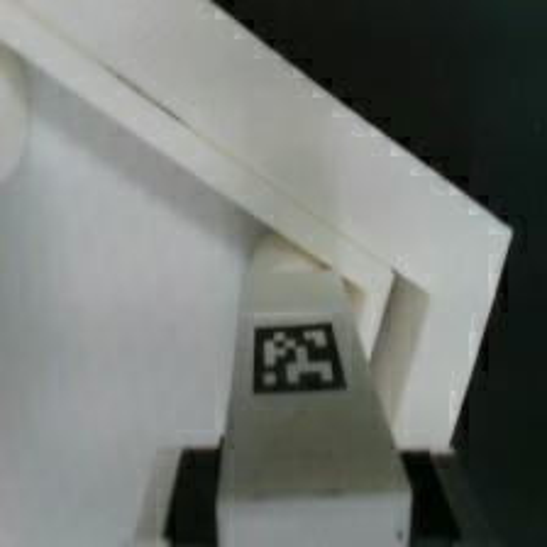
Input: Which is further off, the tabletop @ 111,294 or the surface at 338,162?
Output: The tabletop @ 111,294.
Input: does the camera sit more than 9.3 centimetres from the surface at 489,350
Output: Yes.
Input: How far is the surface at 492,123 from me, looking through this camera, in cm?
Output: 14.5 centimetres.
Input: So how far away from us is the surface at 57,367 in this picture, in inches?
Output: 6.0 inches.
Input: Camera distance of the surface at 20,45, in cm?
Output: 11.0 centimetres.
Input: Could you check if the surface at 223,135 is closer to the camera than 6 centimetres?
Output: No.
